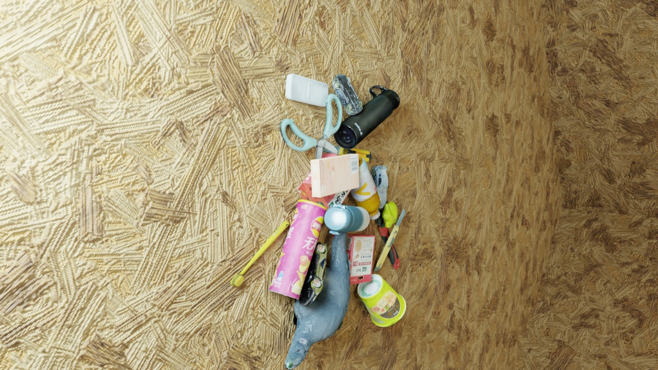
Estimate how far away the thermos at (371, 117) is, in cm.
122.7
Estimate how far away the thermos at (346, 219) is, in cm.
111.7
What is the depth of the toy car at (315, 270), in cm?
106.2
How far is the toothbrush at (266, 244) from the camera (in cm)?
99.1
